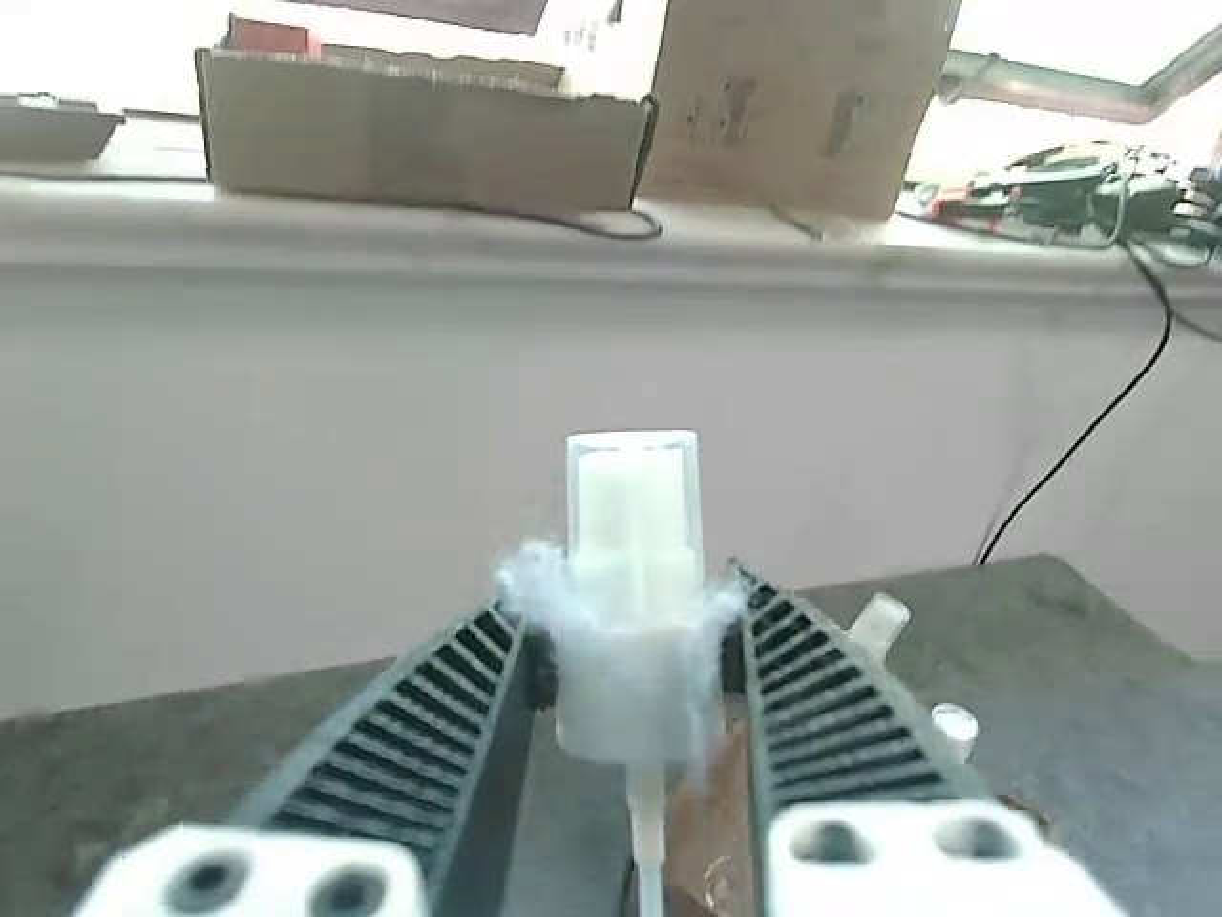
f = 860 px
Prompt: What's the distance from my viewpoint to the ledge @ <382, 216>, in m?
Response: 0.361 m

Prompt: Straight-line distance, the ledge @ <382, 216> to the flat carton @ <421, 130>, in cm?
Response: 3.8 cm

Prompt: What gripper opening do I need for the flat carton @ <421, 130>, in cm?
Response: 5.0 cm

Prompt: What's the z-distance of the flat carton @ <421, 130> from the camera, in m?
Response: 0.347 m

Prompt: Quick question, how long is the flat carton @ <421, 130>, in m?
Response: 0.177 m

